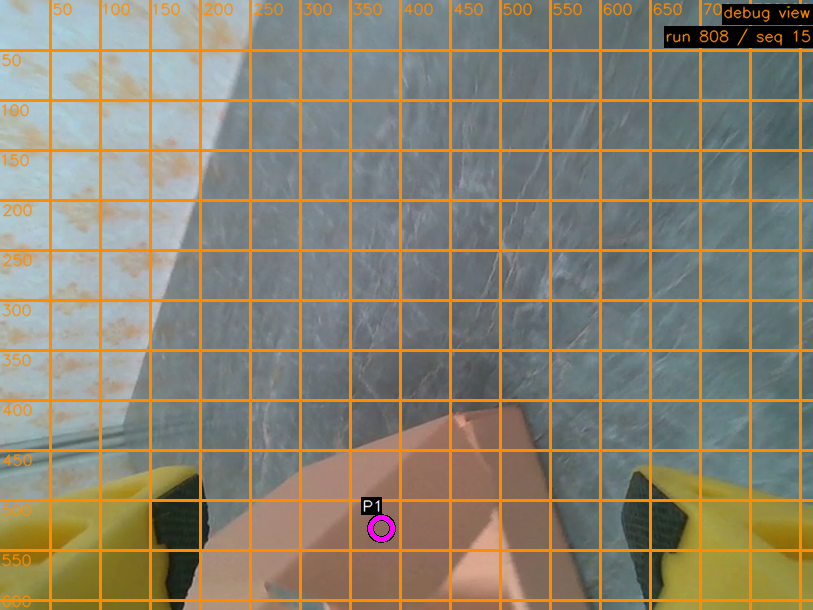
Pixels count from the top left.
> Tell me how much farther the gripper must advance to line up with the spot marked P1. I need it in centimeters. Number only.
4.8
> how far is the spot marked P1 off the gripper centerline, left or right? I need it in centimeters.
left: 1.0
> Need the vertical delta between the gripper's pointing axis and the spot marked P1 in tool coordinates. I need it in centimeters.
down: 6.9
